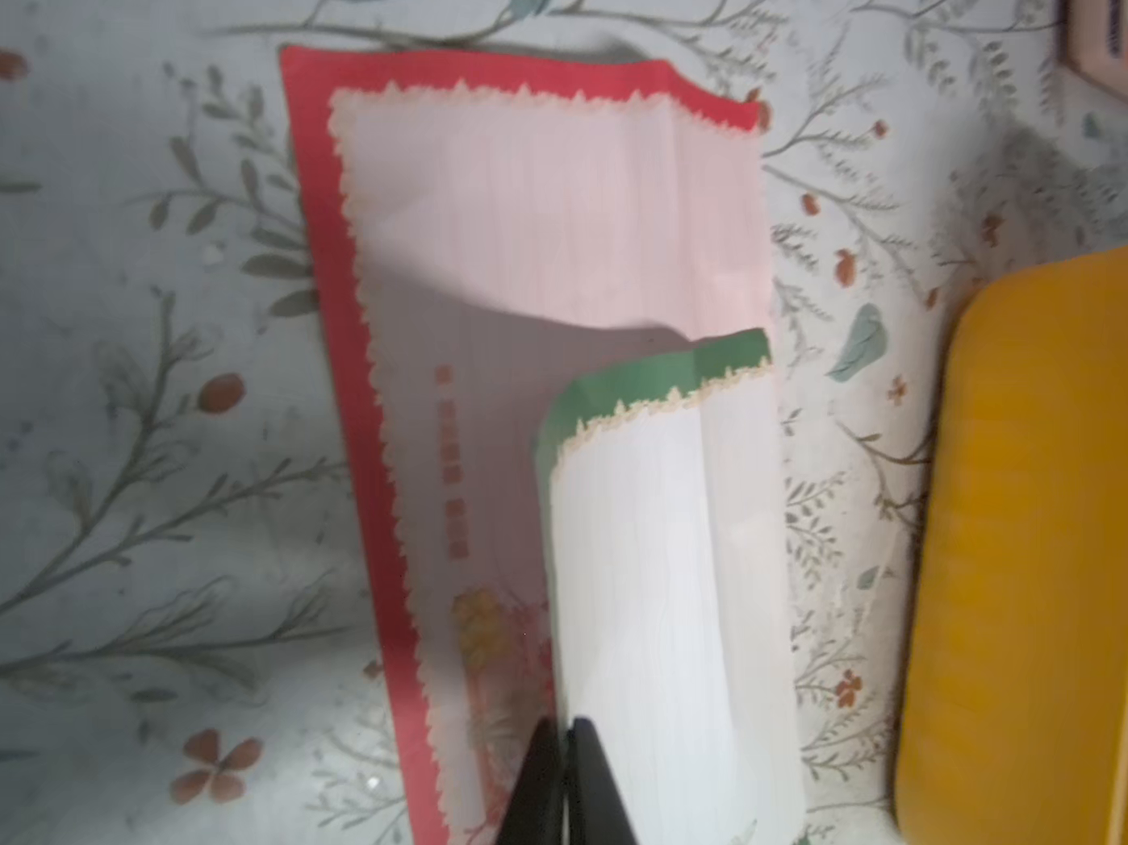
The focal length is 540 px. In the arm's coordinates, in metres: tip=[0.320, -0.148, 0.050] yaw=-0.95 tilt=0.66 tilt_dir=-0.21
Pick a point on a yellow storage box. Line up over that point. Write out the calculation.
Yellow storage box: pixel (1104, 571)
Where the gripper would land: (495, 674)
Offset right in the picture ~ 0.162 m
Offset up in the picture ~ 0.012 m
Picture right, in the arm's axes = (cos(yaw), sin(yaw)) = (cos(-0.95), sin(-0.95)) = (0.582, -0.813)
Picture up, in the arm's axes = (-sin(yaw), cos(yaw)) = (0.813, 0.582)
Move = offset right * picture right + offset up * picture up = 0.162 * (0.582, -0.813) + 0.012 * (0.813, 0.582) = (0.104, -0.125) m
New position = tip + move = (0.320, -0.148) + (0.104, -0.125) = (0.424, -0.273) m
Length of the move = sqrt(0.104**2 + (-0.125)**2) = 0.163 m
Lined up to begin with (within 0.02 m)? 0.163 >= 0.02, so no
